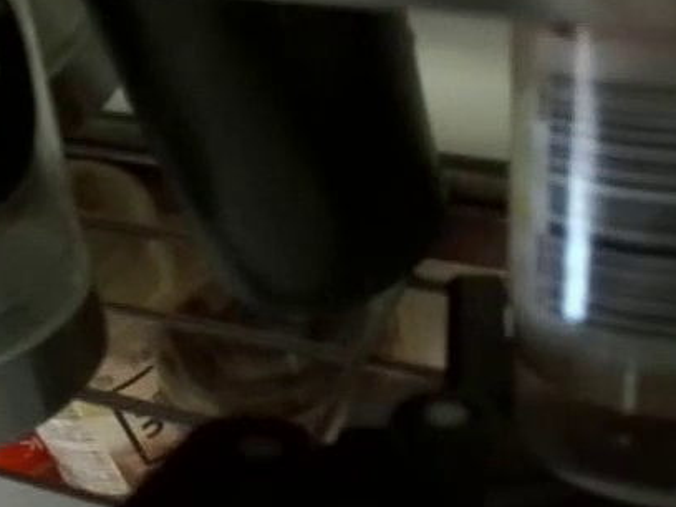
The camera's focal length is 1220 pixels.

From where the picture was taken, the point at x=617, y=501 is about 13 cm away.
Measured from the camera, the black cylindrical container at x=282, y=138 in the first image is 15 cm away.
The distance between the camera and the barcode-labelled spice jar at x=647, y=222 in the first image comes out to 12 cm.
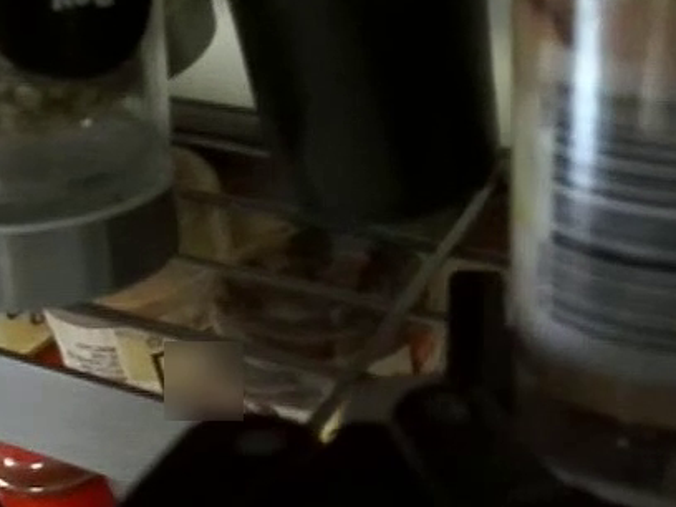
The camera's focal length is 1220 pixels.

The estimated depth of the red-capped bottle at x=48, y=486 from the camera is 33 cm.
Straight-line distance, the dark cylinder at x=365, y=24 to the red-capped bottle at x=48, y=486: 20 cm.
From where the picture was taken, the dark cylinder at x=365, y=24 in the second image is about 17 cm away.
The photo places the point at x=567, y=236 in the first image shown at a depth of 12 cm.
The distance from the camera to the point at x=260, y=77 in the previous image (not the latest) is 15 cm.
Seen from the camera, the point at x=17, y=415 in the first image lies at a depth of 16 cm.
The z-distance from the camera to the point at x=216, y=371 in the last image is 22 cm.
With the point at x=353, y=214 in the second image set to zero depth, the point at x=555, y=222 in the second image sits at -7 cm.
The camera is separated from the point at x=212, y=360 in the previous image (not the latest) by 22 cm.
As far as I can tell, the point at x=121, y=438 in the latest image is 21 cm from the camera.
